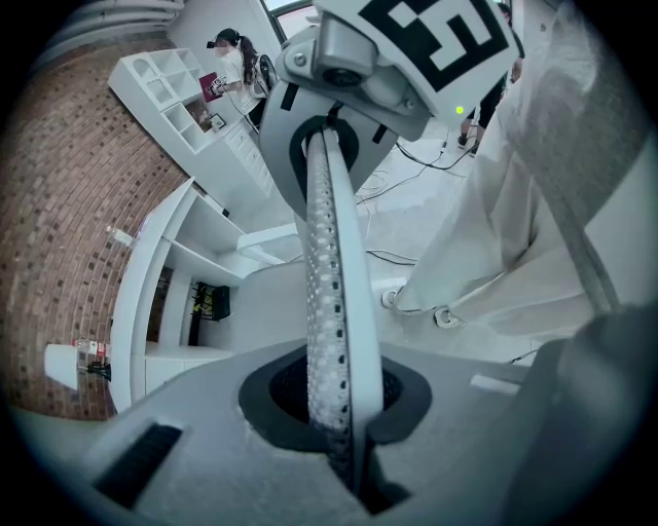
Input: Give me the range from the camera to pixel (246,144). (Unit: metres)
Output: The depth of pixel (246,144) is 1.162 metres.
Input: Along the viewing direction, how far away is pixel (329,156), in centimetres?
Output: Seen from the camera, pixel (329,156) lies at a depth of 8.9 centimetres.
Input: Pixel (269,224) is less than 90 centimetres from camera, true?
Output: nope
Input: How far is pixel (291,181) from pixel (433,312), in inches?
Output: Pixel (433,312) lies at a distance from pixel (291,181) of about 35.7 inches.
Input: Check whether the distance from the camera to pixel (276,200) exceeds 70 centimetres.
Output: yep
